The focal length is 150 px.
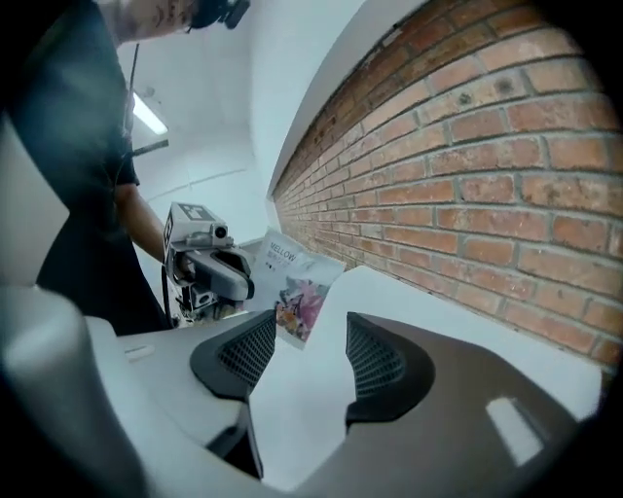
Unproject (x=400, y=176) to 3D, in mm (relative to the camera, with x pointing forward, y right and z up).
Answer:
(335, 241, 181)

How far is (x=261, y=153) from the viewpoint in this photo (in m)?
1.626

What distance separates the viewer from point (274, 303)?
0.139m

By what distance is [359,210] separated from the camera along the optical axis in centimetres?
54.5

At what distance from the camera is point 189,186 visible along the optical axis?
2253 mm

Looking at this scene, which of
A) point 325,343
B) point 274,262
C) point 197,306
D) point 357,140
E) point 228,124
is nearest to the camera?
point 274,262

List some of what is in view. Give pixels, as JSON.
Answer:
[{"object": "packet", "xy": [297, 291]}]

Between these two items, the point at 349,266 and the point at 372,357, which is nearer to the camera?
the point at 372,357

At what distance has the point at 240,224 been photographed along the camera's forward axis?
2.704 m

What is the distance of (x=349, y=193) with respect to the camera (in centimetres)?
56.7

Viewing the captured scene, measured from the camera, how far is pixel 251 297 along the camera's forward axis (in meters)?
0.146

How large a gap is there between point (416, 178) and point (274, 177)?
141.1 centimetres

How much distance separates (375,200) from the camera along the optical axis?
0.453m

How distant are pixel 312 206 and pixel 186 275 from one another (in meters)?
0.884

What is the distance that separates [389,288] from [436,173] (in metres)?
0.344

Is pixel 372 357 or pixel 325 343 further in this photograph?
pixel 325 343

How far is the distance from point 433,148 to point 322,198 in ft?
2.025

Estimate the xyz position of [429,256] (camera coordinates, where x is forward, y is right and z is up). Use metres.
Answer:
(0.319, 0.311, -0.032)
